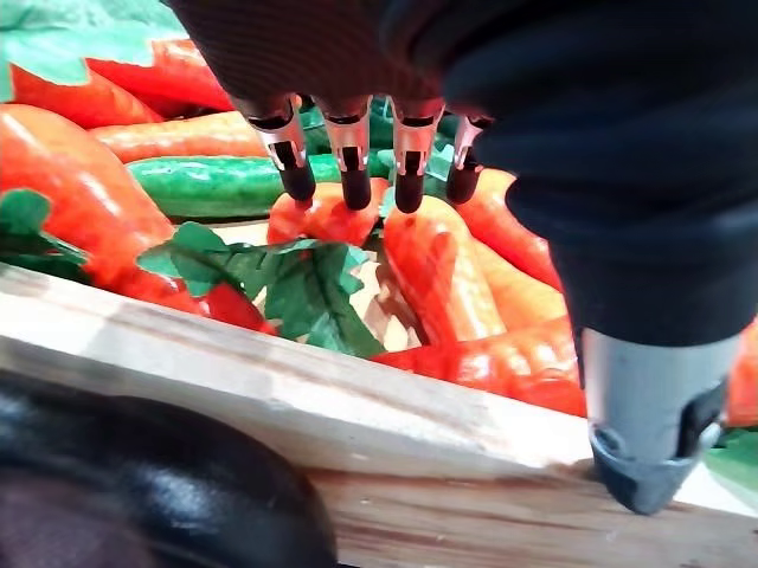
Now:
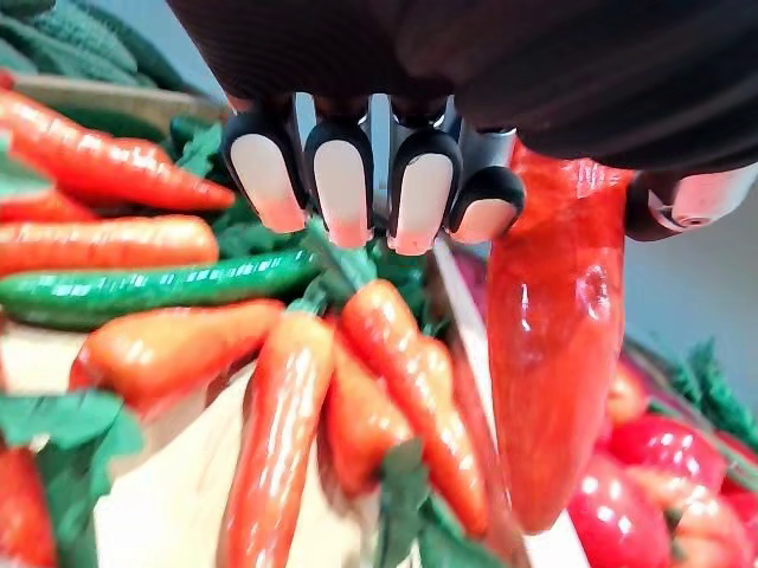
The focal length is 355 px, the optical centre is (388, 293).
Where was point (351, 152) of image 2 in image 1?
moved
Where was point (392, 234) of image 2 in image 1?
moved
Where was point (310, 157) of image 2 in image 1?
moved
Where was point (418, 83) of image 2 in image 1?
on the gripper
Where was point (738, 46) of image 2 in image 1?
on the gripper
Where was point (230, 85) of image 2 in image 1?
on the gripper
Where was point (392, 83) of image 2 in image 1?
on the gripper
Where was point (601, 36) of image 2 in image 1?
on the gripper
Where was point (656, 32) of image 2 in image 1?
on the gripper
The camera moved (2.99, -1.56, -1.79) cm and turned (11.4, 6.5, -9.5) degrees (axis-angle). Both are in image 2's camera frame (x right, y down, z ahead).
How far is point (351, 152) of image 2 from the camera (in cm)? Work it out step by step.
In image 1: it moved, so can't triangulate
Estimated depth ≈ 8.3 cm
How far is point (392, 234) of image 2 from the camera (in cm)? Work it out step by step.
In image 1: it moved, so can't triangulate
Estimated depth ≈ 10.7 cm
